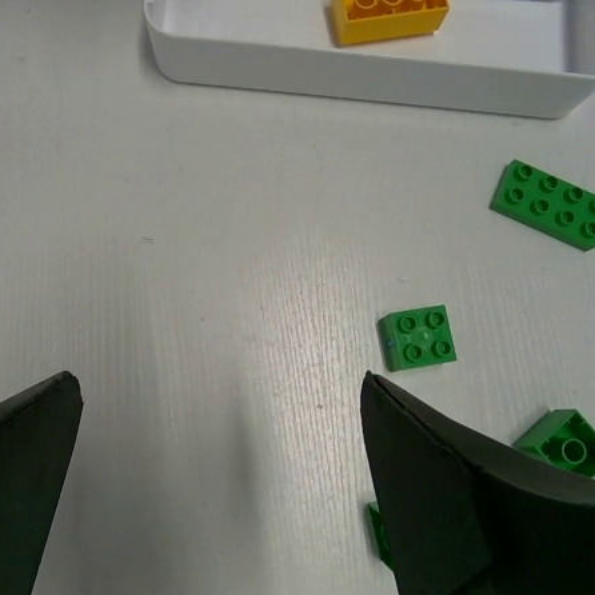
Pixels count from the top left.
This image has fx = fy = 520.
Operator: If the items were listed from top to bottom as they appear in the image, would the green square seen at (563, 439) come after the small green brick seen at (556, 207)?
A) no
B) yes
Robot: B
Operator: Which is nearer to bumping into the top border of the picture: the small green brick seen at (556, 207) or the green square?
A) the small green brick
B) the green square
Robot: A
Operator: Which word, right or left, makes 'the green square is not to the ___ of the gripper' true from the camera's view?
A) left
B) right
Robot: A
